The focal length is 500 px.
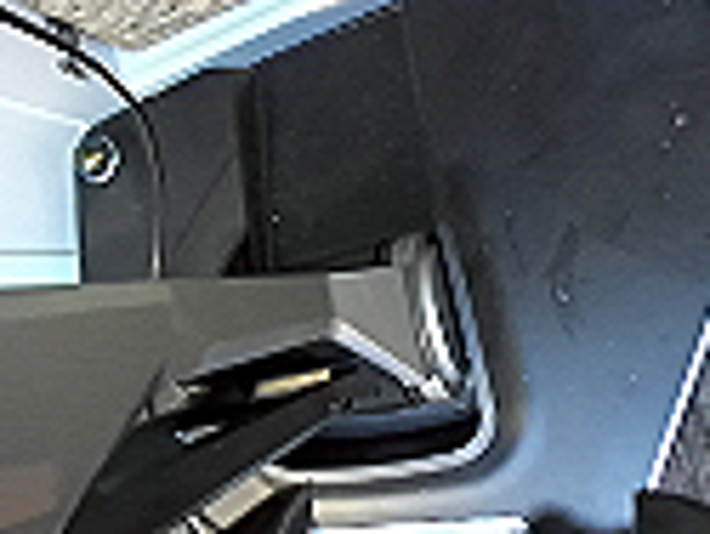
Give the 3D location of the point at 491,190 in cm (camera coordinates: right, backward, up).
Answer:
(11.2, -40.0, 6.3)

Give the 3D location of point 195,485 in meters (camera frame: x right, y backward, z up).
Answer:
(-0.050, -0.161, -0.070)

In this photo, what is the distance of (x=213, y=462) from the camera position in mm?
170

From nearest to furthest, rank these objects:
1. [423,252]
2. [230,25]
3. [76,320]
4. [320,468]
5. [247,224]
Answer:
[76,320], [423,252], [320,468], [247,224], [230,25]

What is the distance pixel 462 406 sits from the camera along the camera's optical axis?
415mm

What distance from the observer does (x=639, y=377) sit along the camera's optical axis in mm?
342

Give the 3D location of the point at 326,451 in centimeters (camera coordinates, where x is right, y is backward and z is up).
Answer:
(-2.5, -44.9, -16.7)

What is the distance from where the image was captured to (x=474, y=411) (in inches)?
16.28

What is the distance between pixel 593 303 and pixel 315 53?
0.384m

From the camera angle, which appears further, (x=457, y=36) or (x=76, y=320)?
(x=457, y=36)

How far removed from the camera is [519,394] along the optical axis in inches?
14.63

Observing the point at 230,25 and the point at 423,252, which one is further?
the point at 230,25

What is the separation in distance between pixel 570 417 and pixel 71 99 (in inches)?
28.22

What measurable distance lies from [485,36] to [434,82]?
0.056 meters

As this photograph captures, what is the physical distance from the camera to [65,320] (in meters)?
0.124

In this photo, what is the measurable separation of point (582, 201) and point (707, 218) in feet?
0.280

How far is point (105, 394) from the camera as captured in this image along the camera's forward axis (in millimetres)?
128

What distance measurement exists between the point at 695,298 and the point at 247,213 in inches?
15.39

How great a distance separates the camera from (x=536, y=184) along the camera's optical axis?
386mm

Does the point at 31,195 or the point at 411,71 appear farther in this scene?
the point at 31,195

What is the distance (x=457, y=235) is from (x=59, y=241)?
518 mm

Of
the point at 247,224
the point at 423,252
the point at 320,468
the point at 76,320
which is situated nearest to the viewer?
the point at 76,320

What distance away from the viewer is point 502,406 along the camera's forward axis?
375mm
